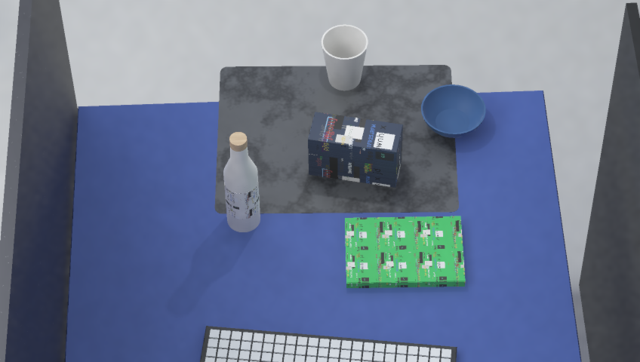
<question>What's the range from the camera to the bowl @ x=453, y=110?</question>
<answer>Approx. 3.64 metres.</answer>
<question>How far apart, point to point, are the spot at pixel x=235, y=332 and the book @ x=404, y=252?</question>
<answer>Approx. 0.34 metres.</answer>
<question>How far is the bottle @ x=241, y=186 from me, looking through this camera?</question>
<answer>Approx. 3.37 metres.</answer>
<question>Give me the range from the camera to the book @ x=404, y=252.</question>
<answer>Approx. 3.42 metres.</answer>
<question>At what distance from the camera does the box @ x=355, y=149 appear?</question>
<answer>Approx. 3.47 metres.</answer>
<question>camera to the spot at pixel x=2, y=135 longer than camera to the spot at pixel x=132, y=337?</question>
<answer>Yes.</answer>
